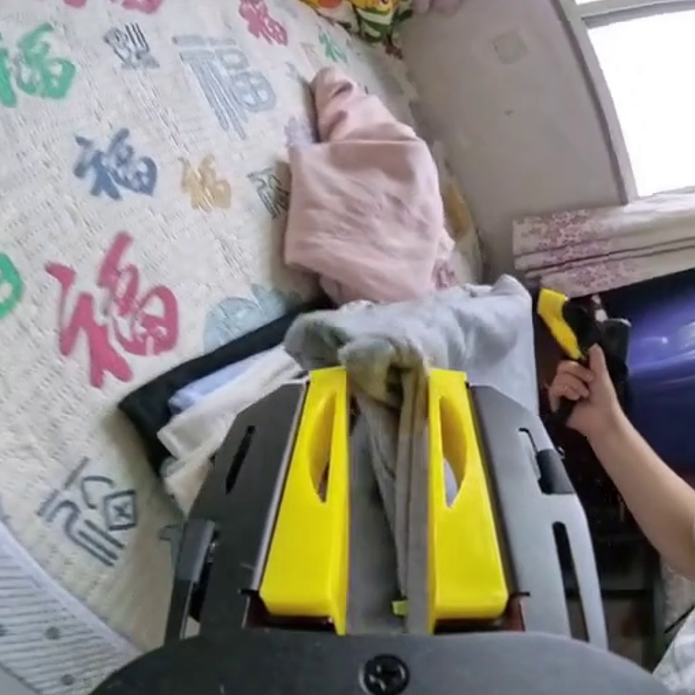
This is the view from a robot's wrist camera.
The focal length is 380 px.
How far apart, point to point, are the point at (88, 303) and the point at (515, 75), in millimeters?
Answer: About 1578mm.
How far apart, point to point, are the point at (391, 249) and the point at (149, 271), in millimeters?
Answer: About 365mm.
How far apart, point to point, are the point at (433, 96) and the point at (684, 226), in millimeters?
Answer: About 1104mm.
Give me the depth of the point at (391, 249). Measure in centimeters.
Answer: About 60.9cm.
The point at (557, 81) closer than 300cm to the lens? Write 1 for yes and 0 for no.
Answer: 1
